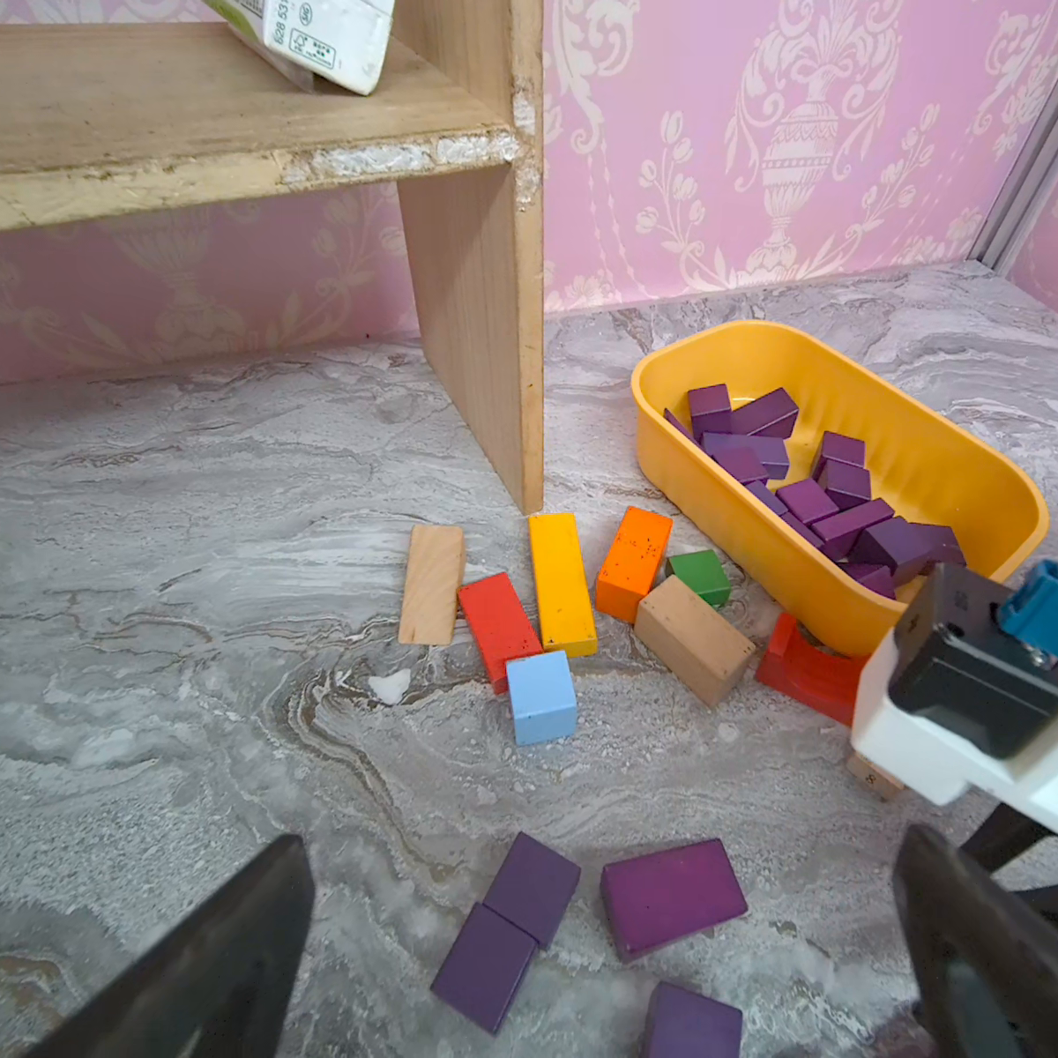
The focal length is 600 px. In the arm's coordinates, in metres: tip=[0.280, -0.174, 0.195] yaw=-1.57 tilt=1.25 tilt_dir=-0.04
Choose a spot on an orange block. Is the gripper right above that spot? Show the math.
Orange block: at (644, 531)
Where the gripper would land: (557, 1021)
Error right in the picture ~ 0.039 m
Error up in the picture ~ 0.213 m
Picture right, in the arm's axes = (cos(yaw), sin(yaw)) = (cos(-1.57), sin(-1.57)) = (0.001, -1.000)
Picture up, in the arm's axes = (-sin(yaw), cos(yaw)) = (1.000, 0.001)
Move = error right * picture right + error up * picture up = 0.039 * (0.001, -1.000) + 0.213 * (1.000, 0.001) = (0.213, -0.039) m
Goal = tip + move = (0.280, -0.174) + (0.213, -0.039) = (0.493, -0.213) m
Length of the move = sqrt(0.213**2 + (-0.039)**2) = 0.217 m
Lined up (within 0.02 m)? 0.217 >= 0.02, so no
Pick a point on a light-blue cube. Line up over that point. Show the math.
Light-blue cube: at (539, 677)
Where the gripper would land: (557, 1021)
Error right in the picture ~ -0.017 m
Error up in the picture ~ 0.120 m
Picture right, in the arm's axes = (cos(yaw), sin(yaw)) = (cos(-1.57), sin(-1.57)) = (0.001, -1.000)
Picture up, in the arm's axes = (-sin(yaw), cos(yaw)) = (1.000, 0.001)
Move = error right * picture right + error up * picture up = -0.017 * (0.001, -1.000) + 0.120 * (1.000, 0.001) = (0.120, 0.017) m
Goal = tip + move = (0.280, -0.174) + (0.120, 0.017) = (0.400, -0.157) m
Length of the move = sqrt(0.120**2 + 0.017**2) = 0.121 m
Lined up already (within 0.02 m)? 0.121 >= 0.02, so no
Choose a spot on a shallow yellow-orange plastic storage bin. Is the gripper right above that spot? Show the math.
Shallow yellow-orange plastic storage bin: at (944, 479)
Where the gripper would land: (557, 1021)
Error right in the picture ~ 0.242 m
Error up in the picture ~ 0.264 m
Picture right, in the arm's axes = (cos(yaw), sin(yaw)) = (cos(-1.57), sin(-1.57)) = (0.001, -1.000)
Picture up, in the arm's axes = (-sin(yaw), cos(yaw)) = (1.000, 0.001)
Move = error right * picture right + error up * picture up = 0.242 * (0.001, -1.000) + 0.264 * (1.000, 0.001) = (0.264, -0.242) m
Goal = tip + move = (0.280, -0.174) + (0.264, -0.242) = (0.544, -0.416) m
Length of the move = sqrt(0.264**2 + (-0.242)**2) = 0.358 m
Lined up (within 0.02 m)? 0.358 >= 0.02, so no
